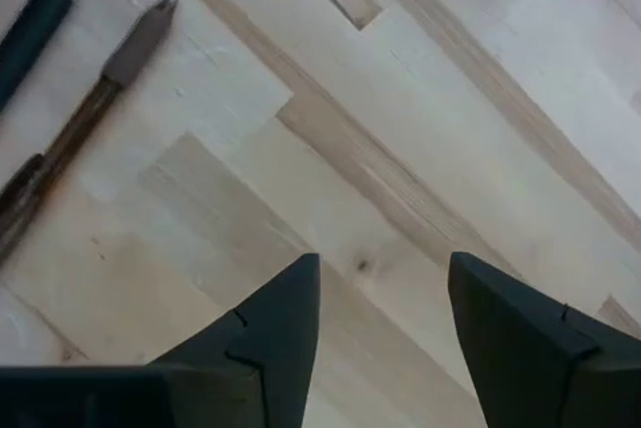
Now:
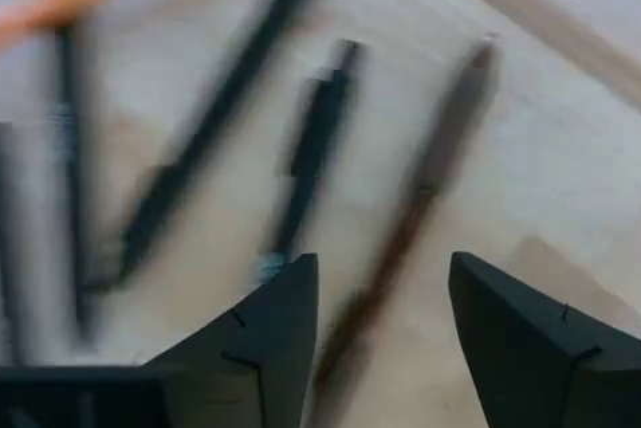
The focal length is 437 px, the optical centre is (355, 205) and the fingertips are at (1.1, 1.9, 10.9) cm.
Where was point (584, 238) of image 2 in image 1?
[224, 139]
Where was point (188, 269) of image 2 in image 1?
out of view
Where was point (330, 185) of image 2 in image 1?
[37, 73]
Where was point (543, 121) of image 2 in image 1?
[205, 58]
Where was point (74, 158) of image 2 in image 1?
out of view
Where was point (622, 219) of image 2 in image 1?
[250, 131]
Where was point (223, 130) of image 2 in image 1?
out of view
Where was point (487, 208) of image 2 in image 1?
[159, 108]
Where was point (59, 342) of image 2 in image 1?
out of view
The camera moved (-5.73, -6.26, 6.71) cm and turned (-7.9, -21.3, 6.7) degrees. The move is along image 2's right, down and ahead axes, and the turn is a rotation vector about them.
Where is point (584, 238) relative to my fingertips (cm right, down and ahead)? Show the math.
Match in image 1: (224, 139)
Lens distortion: small
Without the rotation = (224, 139) rotated by (7.9, 21.3, -6.7) degrees = (379, 86)
Parallax in x = 379 − 584 = -205 px
Pixels from centre = 379 − 355 = 24 px
Depth = (focal length × move right − pixels from centre × move ahead) / parallax = (437 × (-5.73) − 24 × 6.71) / (-205) = (-2504.01 − 161.04) / (-205) = -2665.05 / (-205) = 13.0 cm
Right of the camera = (x − centre x) × depth / focal length = (584 − 355) × 13.0 / 437 = 6.8 cm
Down from the camera = (y − centre y) × depth / focal length = (238 − 205) × 13.0 / 437 = 1.0 cm
Offset = (right, down, depth) − fingertips = (6.8, 1.0, 13.0) − (1.1, 1.9, 10.9) = (5.7, -0.9, 2.1) cm
Would the fingertips close on that exact spot? no
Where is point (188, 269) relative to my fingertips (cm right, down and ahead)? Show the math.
Match in image 1: out of view, so can't triangulate
Estimated depth ≈ 14.4 cm
Right of the camera = (x − centre x) × depth / focal length = (188 − 355) × 14.4 / 437 = -5.5 cm
Down from the camera = (y − centre y) × depth / focal length = (269 − 205) × 14.4 / 437 = 2.1 cm
Offset = (right, down, depth) − fingertips = (-5.5, 2.1, 14.4) − (1.1, 1.9, 10.9) = (-6.6, 0.2, 3.5) cm
Would the fingertips close on that exact spot? no
